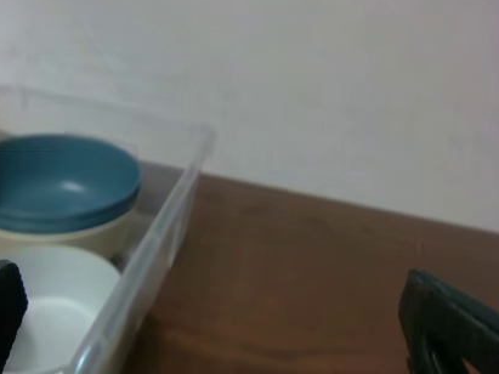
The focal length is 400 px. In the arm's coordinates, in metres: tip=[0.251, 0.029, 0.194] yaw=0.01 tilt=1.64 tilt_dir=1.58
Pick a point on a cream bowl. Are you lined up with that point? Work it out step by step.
Cream bowl: at (40, 234)
Spot straight below the gripper: below the picture
Gap right in the picture ≈ -0.123 m
Gap up in the picture ≈ 0.195 m
Picture right, in the arm's axes = (cos(yaw), sin(yaw)) = (cos(0.01), sin(0.01)) = (1.000, 0.010)
Picture up, in the arm's axes = (-sin(yaw), cos(yaw)) = (-0.010, 1.000)
Move = gap right * picture right + gap up * picture up = -0.123 * (1.000, 0.010) + 0.195 * (-0.010, 1.000) = (-0.125, 0.194) m
Goal = tip + move = (0.251, 0.029) + (-0.125, 0.194) = (0.126, 0.223) m
Distance to move = sqrt((-0.125)^2 + 0.194^2) = 0.231 m
Lined up (within 0.02 m)? 0.231 >= 0.02, so no
